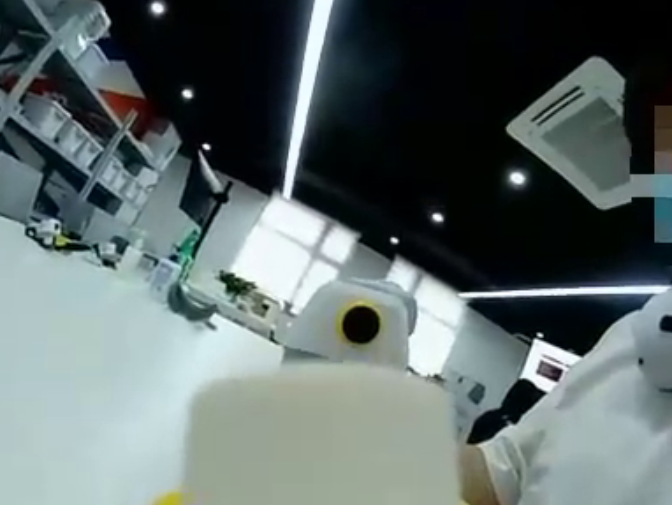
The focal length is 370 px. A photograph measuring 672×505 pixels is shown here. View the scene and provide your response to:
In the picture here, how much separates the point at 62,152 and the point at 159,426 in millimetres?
3055

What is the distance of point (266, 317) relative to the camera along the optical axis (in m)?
3.761

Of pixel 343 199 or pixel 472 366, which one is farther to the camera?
pixel 472 366

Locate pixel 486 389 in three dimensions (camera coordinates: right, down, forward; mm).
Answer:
(2723, 2320, 5896)

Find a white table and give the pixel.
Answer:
(2,461)

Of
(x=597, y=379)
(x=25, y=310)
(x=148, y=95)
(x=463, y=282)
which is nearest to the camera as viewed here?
(x=597, y=379)

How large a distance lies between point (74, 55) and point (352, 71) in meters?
2.193

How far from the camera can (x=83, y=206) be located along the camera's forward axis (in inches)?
110.52

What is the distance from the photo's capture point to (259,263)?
5.510m

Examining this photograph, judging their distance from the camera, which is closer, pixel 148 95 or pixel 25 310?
pixel 25 310

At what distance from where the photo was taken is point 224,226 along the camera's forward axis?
5553 mm

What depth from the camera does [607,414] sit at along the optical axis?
25.1 centimetres

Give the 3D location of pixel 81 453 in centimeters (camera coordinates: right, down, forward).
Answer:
(-18.2, 13.5, 18.9)

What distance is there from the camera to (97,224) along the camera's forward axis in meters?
2.649

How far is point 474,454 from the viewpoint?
369 mm

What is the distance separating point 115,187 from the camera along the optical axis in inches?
134.89

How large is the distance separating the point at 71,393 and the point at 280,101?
3.961 m

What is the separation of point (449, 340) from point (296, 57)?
491.9 centimetres
